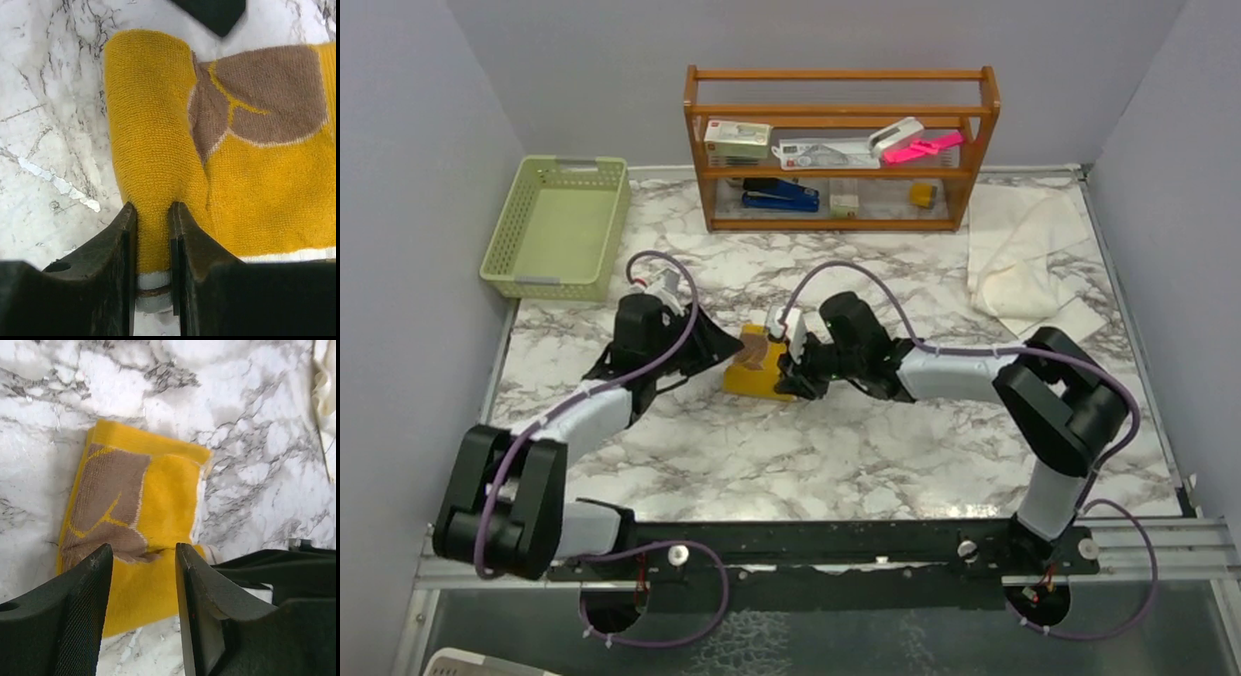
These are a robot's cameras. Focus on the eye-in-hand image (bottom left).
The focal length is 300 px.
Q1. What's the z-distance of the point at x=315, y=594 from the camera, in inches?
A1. About 7.1in.

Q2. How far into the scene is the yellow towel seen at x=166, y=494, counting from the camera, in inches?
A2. About 9.4in.

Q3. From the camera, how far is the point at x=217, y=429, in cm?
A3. About 31.0cm.

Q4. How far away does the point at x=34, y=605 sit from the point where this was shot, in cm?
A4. About 7.2cm.

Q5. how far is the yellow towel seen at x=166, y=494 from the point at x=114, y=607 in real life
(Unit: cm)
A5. About 9.7cm.

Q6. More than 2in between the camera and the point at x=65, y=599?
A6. Yes.

